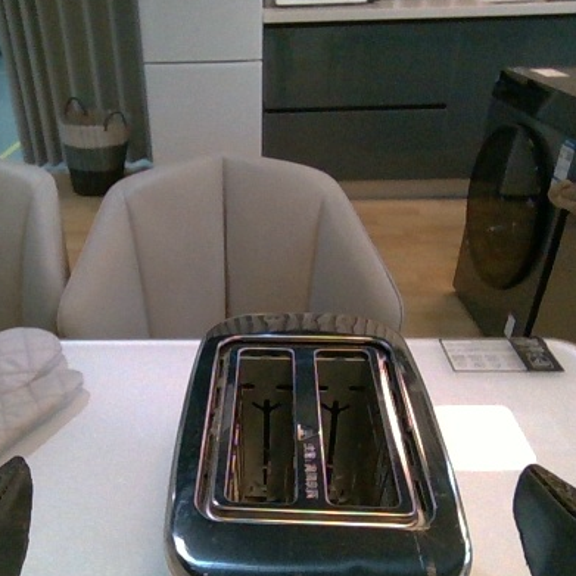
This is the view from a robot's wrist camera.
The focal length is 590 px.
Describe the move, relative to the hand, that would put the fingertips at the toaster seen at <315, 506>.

right by 3.9 centimeters, down by 15.1 centimeters, forward by 14.5 centimeters

